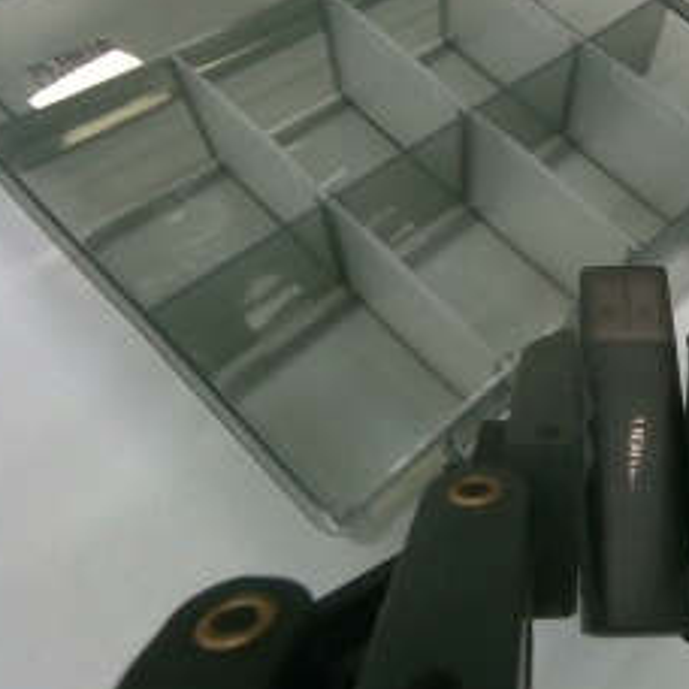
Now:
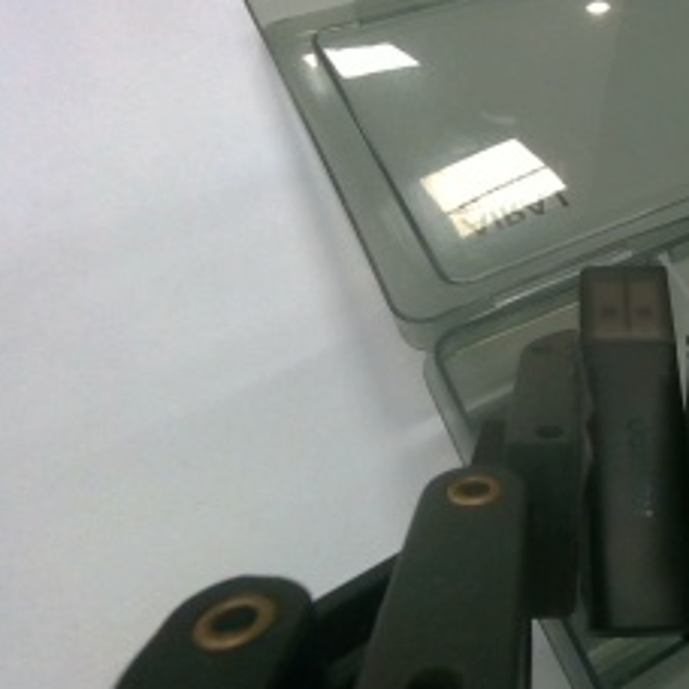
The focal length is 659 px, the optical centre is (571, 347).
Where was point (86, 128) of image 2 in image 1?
out of view
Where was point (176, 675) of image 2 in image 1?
on the gripper
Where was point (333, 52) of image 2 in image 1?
out of view
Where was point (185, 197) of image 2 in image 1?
out of view
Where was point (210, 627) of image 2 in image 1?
on the gripper
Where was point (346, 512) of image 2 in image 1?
out of view
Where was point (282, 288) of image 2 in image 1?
out of view
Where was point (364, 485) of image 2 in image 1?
[2, 304]
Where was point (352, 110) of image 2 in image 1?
out of view
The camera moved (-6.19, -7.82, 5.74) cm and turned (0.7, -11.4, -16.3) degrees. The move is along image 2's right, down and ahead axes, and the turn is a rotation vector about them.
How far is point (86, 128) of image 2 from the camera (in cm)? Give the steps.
Same point in image 1: out of view, so can't triangulate
Depth by eye ≈ 17.7 cm
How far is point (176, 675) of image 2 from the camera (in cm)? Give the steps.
Same point in image 1: it moves with the camera, so can't triangulate
Depth by eye ≈ 5.1 cm
